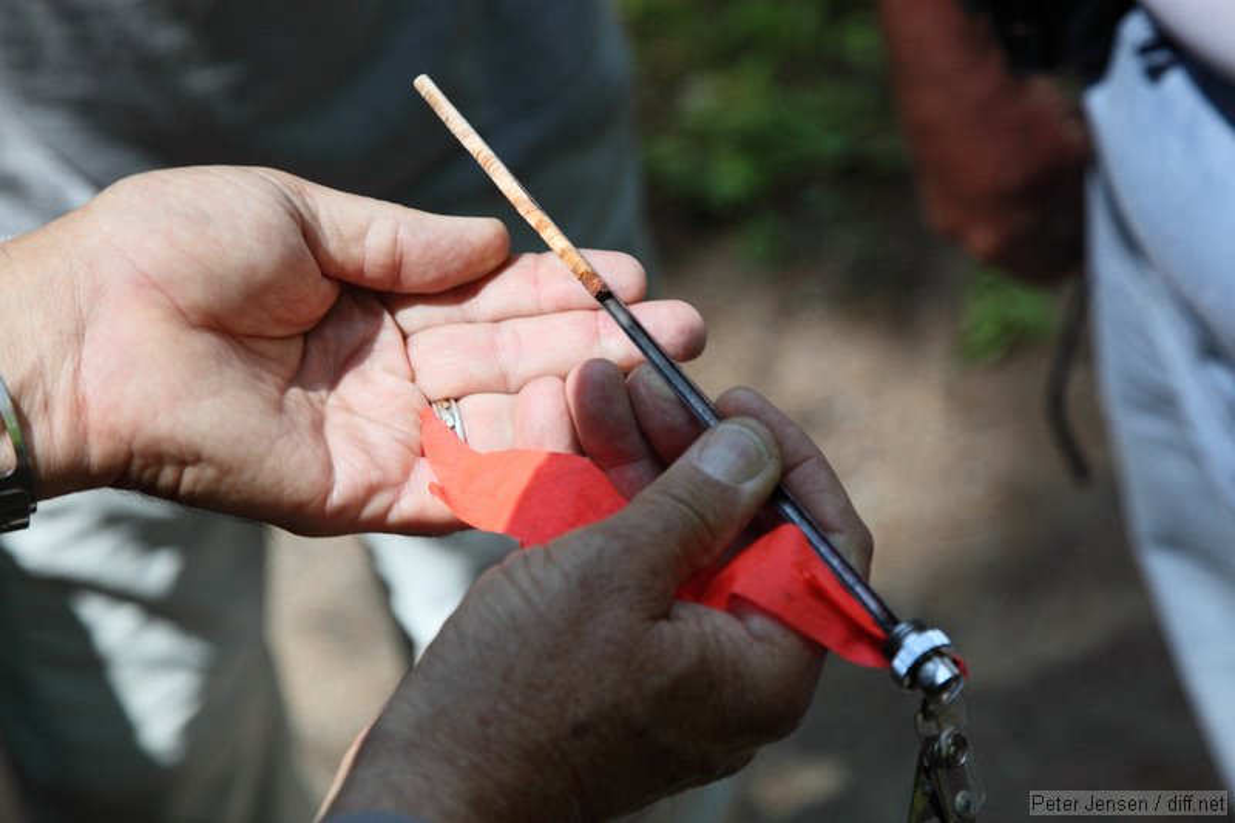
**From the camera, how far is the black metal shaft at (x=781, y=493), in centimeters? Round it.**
Maybe 56 centimeters.

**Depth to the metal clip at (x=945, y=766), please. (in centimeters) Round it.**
I'd estimate 52 centimeters.

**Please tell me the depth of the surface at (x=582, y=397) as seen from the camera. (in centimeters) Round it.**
60 centimeters.

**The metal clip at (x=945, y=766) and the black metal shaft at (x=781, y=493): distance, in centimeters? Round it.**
Looks like 9 centimeters.

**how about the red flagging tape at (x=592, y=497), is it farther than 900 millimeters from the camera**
No.

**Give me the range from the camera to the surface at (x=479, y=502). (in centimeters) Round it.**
59 centimeters from the camera.

